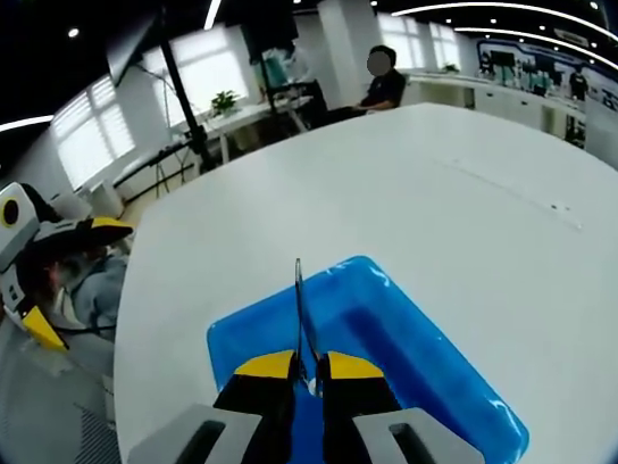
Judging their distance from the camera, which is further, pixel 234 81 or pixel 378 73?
pixel 234 81

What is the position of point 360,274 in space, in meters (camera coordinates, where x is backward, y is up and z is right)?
(-0.163, -0.030, 0.036)

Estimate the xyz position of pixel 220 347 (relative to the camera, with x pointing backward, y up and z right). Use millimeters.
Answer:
(-131, -73, -56)

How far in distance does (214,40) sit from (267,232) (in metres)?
4.18

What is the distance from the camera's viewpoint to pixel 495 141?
1.391 ft

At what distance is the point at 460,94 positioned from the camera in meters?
2.63

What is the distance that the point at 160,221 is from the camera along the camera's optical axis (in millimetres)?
450

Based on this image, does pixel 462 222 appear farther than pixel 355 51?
No

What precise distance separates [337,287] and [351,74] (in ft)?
13.28

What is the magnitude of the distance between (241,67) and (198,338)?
416.6cm

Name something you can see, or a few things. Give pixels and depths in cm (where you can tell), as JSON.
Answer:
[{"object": "tweezers", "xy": [302, 312]}, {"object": "container", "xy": [397, 330], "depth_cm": 14.2}]

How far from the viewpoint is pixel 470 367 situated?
84 mm

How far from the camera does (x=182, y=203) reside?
496 mm

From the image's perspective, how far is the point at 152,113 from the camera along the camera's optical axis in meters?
2.83

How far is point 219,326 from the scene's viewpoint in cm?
14.2

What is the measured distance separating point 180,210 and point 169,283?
0.24 m

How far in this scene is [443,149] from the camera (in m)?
0.42

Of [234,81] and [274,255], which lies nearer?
[274,255]
